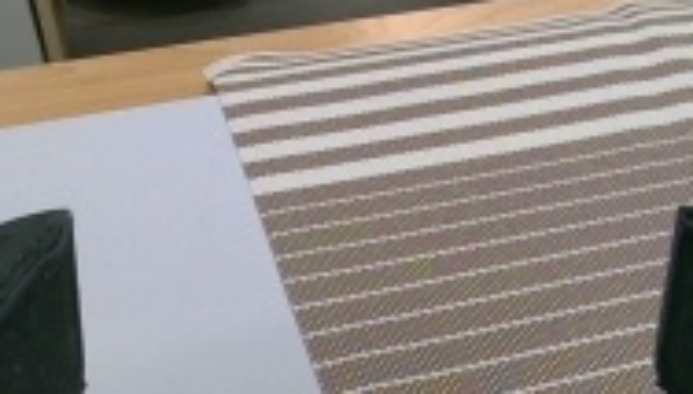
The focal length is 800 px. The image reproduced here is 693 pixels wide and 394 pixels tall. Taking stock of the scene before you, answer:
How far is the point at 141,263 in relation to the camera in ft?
0.929

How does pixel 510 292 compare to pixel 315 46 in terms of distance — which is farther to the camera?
pixel 315 46

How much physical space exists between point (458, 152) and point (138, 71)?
19.2 centimetres

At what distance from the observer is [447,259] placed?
0.288 meters

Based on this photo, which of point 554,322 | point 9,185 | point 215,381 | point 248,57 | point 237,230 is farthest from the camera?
point 248,57

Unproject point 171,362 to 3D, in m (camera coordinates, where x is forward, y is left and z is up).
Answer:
(0.247, 0.055, -0.052)

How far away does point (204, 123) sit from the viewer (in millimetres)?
356

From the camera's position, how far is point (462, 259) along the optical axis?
11.33 inches

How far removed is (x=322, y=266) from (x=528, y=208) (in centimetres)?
8.5

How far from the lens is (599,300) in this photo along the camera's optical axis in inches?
10.71

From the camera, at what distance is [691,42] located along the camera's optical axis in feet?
1.364

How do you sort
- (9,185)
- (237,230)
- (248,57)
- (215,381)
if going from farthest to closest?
(248,57) → (9,185) → (237,230) → (215,381)

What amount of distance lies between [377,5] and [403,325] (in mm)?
1657

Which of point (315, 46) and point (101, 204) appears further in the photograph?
point (315, 46)

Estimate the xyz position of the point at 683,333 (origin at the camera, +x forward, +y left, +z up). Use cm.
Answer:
(9.7, -4.0, -1.6)

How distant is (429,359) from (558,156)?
12.5cm

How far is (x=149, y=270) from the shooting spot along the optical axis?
0.281m

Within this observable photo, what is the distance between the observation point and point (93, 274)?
0.278 metres

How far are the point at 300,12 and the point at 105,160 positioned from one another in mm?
1547

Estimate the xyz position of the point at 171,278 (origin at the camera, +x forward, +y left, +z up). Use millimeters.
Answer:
(278, 62, -29)

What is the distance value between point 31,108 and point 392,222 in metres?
0.205

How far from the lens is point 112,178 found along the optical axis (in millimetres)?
324

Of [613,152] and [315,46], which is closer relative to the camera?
[613,152]
